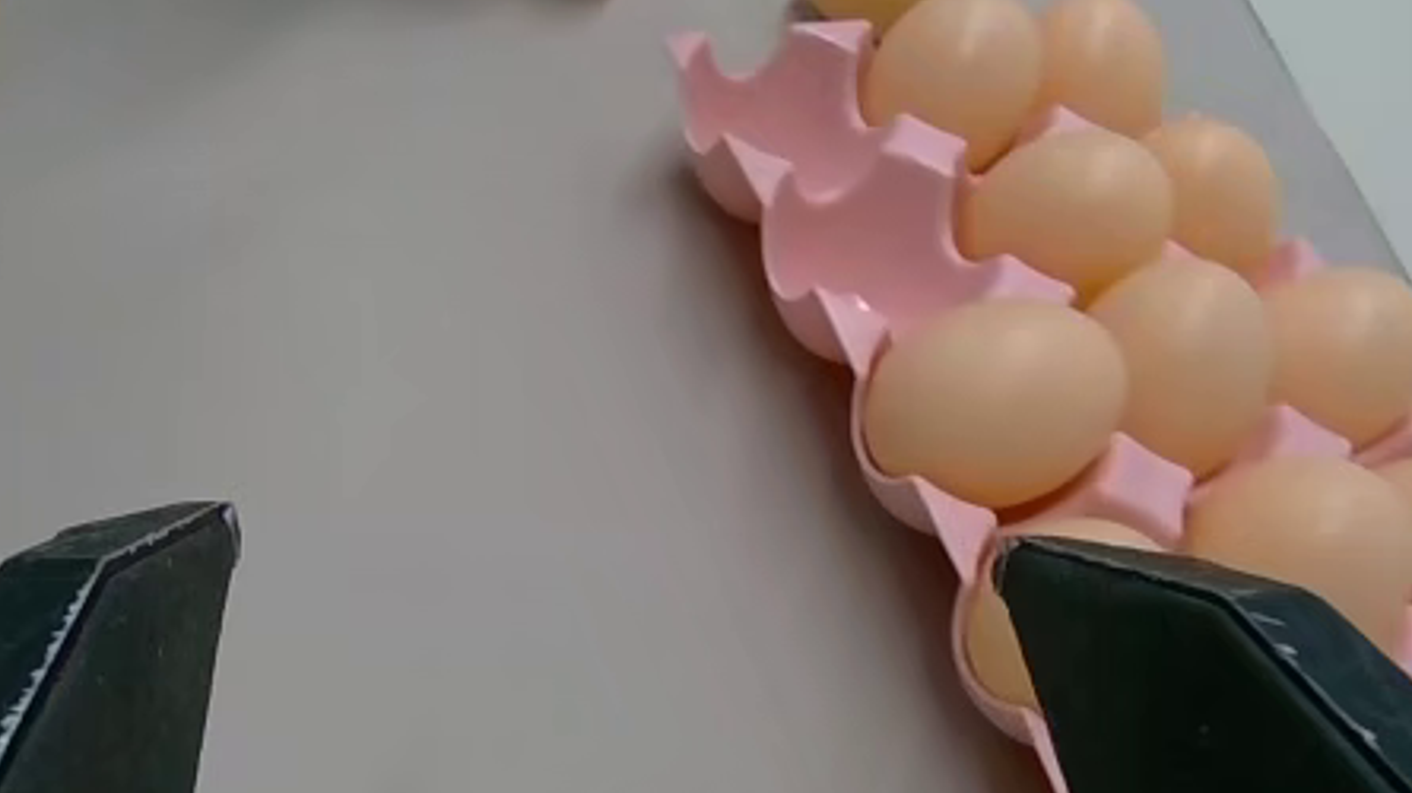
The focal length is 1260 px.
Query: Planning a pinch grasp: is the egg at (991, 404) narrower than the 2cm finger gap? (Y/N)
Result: N
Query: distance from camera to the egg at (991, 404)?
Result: 22.5cm
